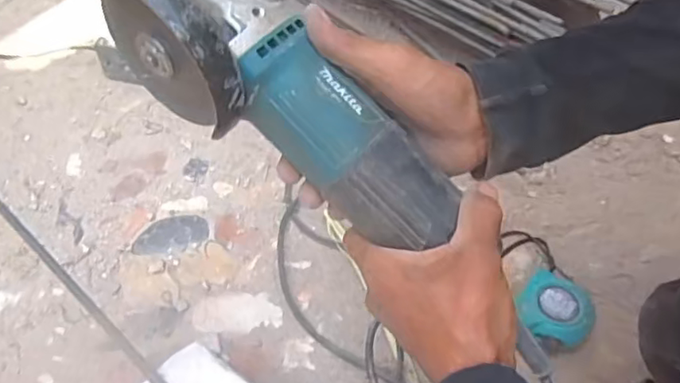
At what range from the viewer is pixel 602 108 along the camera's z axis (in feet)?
1.146

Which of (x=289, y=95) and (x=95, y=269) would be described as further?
(x=95, y=269)

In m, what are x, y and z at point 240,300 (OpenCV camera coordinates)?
(-0.105, 0.115, 0.632)

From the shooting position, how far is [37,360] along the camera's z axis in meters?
0.608

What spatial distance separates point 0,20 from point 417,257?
3.109 ft

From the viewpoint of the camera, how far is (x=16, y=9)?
991 millimetres

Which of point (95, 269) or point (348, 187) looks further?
point (95, 269)

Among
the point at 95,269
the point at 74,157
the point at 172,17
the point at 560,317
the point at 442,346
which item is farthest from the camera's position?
the point at 74,157

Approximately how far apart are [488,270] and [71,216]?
22.37 inches

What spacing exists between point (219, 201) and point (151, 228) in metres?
0.085

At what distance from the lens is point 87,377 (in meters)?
0.595

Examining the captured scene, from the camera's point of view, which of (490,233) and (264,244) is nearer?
(490,233)

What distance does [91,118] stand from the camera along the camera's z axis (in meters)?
0.820

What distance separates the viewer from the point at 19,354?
2.012 ft

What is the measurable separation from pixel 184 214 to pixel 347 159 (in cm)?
41.8

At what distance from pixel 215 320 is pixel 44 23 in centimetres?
64.8

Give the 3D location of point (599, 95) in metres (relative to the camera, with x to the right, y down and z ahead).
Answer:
(0.150, -0.055, 0.344)

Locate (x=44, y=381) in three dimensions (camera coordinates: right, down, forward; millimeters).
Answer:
(-295, 189, 596)

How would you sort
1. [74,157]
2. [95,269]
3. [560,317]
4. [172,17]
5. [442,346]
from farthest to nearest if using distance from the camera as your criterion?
[74,157] → [95,269] → [560,317] → [442,346] → [172,17]

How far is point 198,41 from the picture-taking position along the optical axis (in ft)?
0.951

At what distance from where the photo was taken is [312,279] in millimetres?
645

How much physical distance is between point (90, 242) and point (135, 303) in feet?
0.357

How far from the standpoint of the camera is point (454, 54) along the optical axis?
83.2 cm
